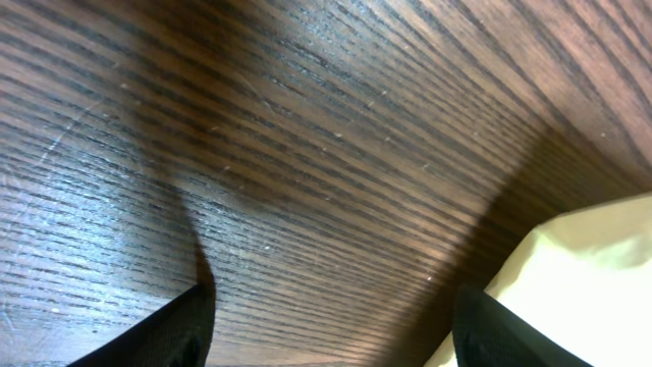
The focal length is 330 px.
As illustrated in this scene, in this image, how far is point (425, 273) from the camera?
115 millimetres

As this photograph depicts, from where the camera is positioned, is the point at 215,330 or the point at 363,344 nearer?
the point at 215,330

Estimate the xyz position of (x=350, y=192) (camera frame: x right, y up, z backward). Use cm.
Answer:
(0.7, -0.2, -9.2)

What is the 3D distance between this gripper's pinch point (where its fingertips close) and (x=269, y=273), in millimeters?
18

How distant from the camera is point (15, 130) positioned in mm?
66

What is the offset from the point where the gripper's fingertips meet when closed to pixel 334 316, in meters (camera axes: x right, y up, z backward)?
(0.004, -0.012, -0.019)

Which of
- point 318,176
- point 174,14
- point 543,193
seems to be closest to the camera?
point 174,14

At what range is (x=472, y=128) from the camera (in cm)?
9.2

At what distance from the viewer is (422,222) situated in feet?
0.341

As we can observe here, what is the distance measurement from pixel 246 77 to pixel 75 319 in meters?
0.081

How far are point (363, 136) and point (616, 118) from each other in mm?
85

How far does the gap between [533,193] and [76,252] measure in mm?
135

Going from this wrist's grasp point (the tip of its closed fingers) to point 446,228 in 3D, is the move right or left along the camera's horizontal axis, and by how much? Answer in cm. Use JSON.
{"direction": "right", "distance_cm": 4.0}

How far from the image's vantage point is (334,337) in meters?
0.120

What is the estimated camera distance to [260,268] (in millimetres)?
97

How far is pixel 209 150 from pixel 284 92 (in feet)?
0.073

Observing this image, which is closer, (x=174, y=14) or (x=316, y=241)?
(x=174, y=14)

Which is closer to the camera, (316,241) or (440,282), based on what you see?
(316,241)

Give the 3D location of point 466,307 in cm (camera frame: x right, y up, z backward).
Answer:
(3.3, -2.9, -7.9)

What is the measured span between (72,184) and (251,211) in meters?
0.040

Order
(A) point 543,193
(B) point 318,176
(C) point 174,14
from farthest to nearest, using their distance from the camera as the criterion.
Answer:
(A) point 543,193 → (B) point 318,176 → (C) point 174,14

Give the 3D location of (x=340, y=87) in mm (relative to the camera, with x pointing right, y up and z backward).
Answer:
(3, 23, -78)

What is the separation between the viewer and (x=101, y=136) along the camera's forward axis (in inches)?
2.77

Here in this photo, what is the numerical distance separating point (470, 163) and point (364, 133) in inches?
1.42

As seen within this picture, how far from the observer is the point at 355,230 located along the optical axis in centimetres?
9.9

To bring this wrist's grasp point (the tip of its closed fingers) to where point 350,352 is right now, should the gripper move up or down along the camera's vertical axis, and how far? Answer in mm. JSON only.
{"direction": "down", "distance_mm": 30}

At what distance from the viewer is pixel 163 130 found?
0.073m
